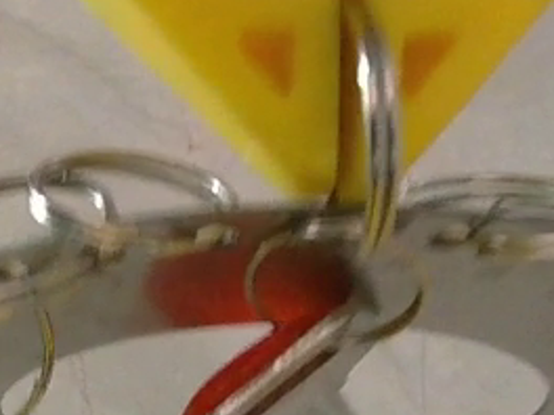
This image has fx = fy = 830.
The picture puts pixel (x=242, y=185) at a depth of 32.9 cm.
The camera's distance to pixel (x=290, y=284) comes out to 8.9 cm.
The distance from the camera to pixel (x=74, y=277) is 8.5 cm.
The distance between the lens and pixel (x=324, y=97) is 7.2 cm.
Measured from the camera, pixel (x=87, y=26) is 36.0 cm away.
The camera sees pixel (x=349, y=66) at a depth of 7.1 cm.
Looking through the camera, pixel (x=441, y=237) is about 8.7 cm away.
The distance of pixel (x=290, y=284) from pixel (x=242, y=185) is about 24.1 cm.
